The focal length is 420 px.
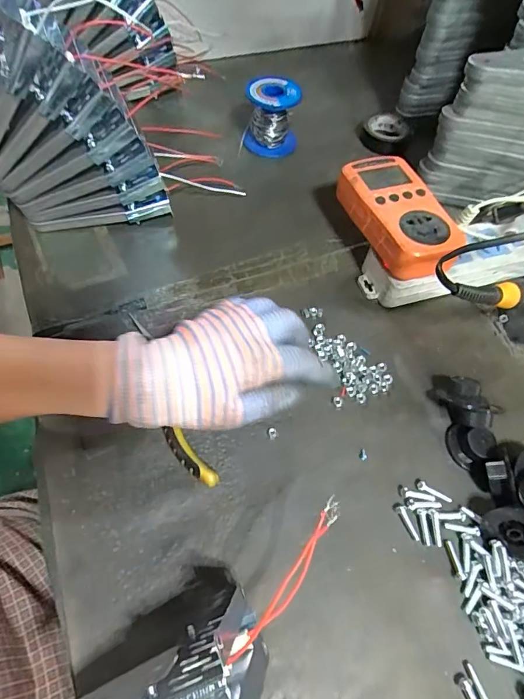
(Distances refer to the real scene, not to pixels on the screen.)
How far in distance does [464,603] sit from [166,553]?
0.194m

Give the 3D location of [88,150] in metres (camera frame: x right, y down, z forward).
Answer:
(-0.143, -0.165, 0.349)

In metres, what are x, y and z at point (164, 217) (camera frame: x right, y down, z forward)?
(-0.099, -0.135, 0.431)

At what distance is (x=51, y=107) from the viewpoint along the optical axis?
31.2 cm

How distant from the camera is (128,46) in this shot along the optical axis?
0.512 metres

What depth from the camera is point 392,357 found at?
363mm

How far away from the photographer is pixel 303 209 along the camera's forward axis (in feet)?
1.514

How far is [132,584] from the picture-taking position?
0.263 m

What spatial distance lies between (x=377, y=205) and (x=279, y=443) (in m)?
0.222

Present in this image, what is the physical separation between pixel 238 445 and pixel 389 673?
0.541ft

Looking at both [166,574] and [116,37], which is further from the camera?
[116,37]

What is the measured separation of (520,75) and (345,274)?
22.3cm

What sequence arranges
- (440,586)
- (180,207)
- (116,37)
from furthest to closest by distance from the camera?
1. (116,37)
2. (180,207)
3. (440,586)

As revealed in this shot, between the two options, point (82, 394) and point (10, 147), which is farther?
point (10, 147)

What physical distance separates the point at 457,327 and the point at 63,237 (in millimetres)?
391

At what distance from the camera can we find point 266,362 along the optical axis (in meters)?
0.262

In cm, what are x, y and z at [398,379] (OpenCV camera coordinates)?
(11.4, 2.5, 35.2)

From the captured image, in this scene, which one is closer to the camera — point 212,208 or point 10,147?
point 10,147

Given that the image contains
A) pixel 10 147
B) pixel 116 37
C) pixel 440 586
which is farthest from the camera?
pixel 116 37

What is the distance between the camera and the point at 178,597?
0.858ft

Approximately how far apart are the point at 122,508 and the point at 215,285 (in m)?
0.209

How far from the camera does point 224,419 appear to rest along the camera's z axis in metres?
0.267

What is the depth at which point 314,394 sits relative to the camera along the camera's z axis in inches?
13.18
